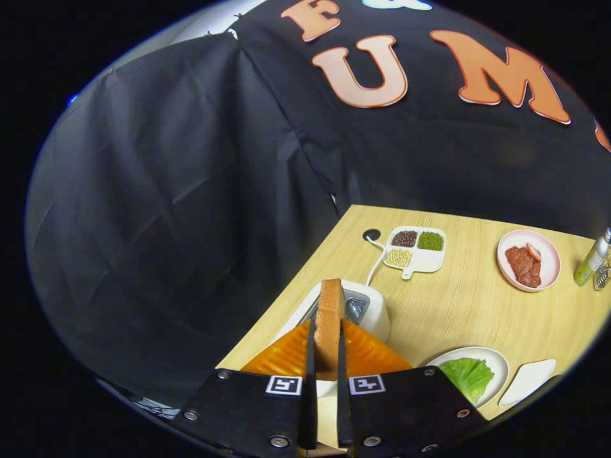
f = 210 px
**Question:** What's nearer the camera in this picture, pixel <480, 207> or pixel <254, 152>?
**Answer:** Pixel <480, 207> is closer.

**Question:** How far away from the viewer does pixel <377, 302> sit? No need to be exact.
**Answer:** The depth is 256mm.

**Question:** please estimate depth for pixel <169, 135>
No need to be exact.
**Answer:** It's roughly 543mm from the lens.

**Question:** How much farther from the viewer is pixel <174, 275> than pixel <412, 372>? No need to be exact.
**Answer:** Roughly 580mm farther from the camera.

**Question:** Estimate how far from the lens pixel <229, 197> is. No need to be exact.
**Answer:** I'd say 765mm.

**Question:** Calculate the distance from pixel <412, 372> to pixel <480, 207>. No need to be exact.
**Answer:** Best guess: 741mm.

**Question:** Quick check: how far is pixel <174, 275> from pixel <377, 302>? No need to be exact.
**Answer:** The distance is about 697mm.

